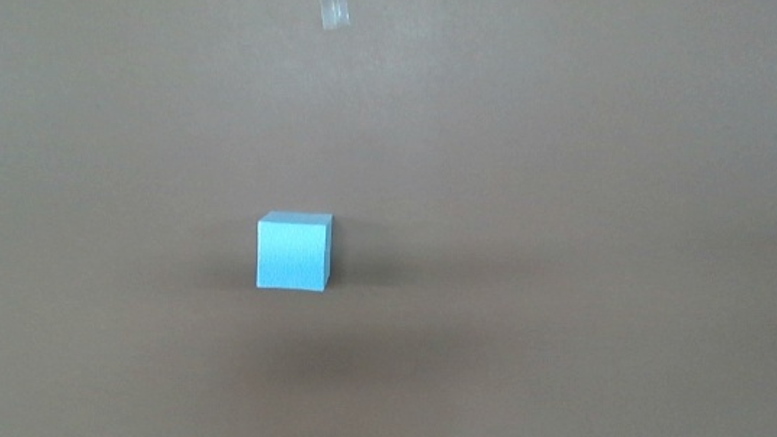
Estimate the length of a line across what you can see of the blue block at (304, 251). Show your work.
Real size: about 6.2 cm
Opposite edges: (257, 249), (330, 253)
Size in the image = sqrt((330 - 257)^2 + (253 - 249)^2) = 73 px
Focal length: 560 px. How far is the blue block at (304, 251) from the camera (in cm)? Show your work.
Distance = focal length * real size / size in the image = 560 * 6.2 / 73 = 47.6 cm
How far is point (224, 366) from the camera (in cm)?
57.4
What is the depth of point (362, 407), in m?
0.584
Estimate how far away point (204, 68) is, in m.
0.501
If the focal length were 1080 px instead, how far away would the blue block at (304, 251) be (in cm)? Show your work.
Distance = focal length * real size / size in the image = 1080 * 6.2 / 73 = 91.7 cm
